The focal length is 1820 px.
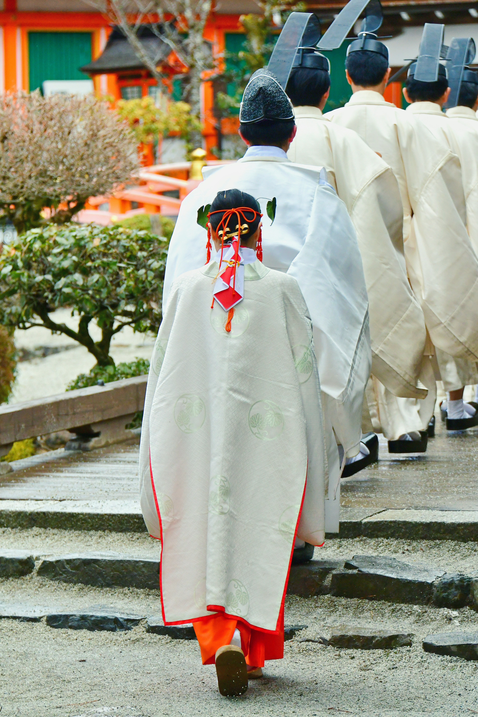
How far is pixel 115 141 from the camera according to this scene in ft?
49.8

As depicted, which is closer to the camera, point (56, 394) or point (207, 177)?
point (207, 177)

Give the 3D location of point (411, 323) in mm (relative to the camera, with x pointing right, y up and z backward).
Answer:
(825, 166, -8695)

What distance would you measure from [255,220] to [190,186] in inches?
809

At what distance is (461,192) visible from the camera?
32.7 feet

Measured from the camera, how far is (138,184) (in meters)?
19.3

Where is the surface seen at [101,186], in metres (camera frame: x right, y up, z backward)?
(-1.15, 1.43, -15.14)

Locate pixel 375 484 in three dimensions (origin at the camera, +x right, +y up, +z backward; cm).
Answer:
(64, -59, -856)

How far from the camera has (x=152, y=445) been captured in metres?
5.54

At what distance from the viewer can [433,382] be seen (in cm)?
961

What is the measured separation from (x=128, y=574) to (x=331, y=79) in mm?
22570

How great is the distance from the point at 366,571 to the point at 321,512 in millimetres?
1084

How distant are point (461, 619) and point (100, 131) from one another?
9.36 metres

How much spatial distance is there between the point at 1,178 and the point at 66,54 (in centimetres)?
2214

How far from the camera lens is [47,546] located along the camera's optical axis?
8.09 m

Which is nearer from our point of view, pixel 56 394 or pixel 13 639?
pixel 13 639

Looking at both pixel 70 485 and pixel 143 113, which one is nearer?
pixel 70 485

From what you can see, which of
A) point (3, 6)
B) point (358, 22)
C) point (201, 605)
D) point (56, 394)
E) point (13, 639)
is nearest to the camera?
point (201, 605)

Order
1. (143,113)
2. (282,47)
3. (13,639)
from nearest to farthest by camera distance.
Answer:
(13,639) < (282,47) < (143,113)

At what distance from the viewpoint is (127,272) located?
40.7 feet

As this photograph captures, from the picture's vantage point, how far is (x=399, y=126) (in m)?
9.73

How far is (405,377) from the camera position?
8.73m

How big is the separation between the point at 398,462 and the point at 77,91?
26905 millimetres
